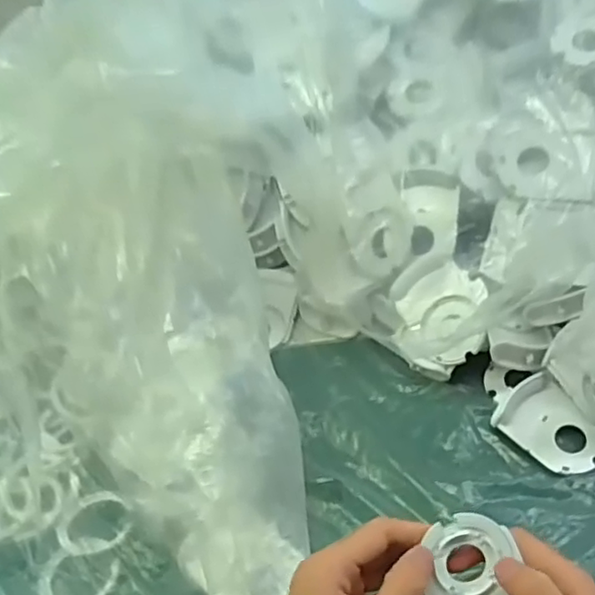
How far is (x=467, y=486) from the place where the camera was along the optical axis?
1.390 feet

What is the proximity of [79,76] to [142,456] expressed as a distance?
0.248 meters

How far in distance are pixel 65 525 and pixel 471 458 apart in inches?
11.53

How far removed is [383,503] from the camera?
427 millimetres

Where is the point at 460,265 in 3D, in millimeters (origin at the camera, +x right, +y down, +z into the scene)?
(127, -22, 506)

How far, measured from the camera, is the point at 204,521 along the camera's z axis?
1.251 ft

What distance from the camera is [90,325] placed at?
1.556ft

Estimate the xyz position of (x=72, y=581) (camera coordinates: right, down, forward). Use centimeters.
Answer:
(-13.9, 17.9, 41.0)

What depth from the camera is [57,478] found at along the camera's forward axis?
49.9cm

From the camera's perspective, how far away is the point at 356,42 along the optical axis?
60.9cm

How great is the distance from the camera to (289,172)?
0.522m

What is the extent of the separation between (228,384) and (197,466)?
57 millimetres

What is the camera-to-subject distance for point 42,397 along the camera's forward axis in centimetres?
53.6

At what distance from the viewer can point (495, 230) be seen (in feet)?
1.644

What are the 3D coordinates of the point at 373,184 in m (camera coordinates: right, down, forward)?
(0.064, -0.082, 0.544)

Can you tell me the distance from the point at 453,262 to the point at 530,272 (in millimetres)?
65
